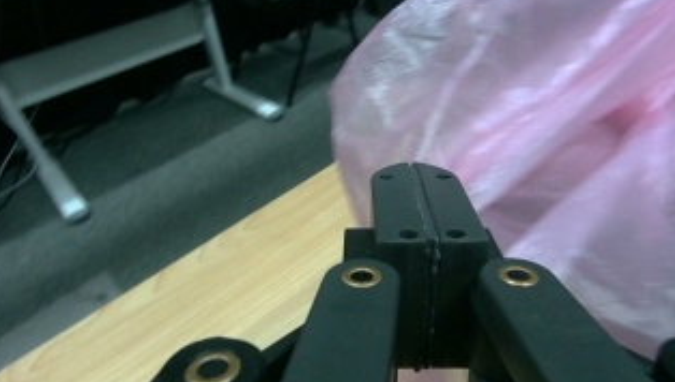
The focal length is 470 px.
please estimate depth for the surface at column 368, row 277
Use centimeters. Close to 7.7 centimeters.
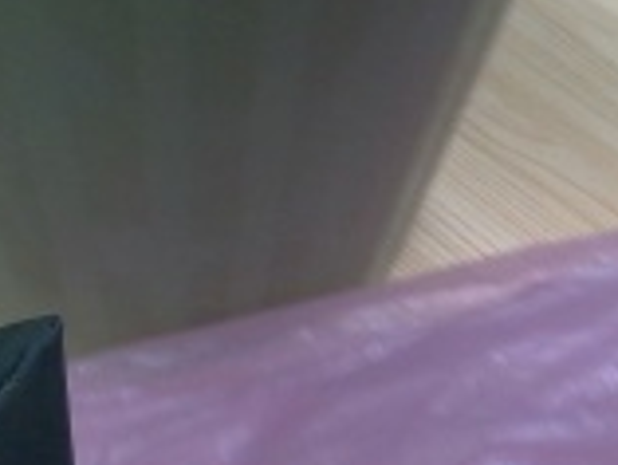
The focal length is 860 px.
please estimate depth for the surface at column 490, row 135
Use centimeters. Close to 28.4 centimeters.
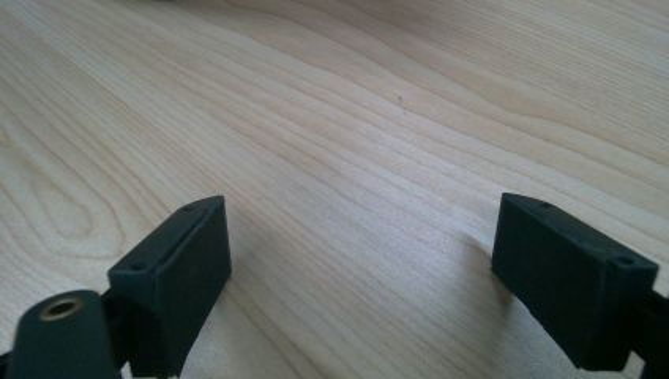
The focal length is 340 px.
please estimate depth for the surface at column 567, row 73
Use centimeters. Close to 13.9 centimeters.
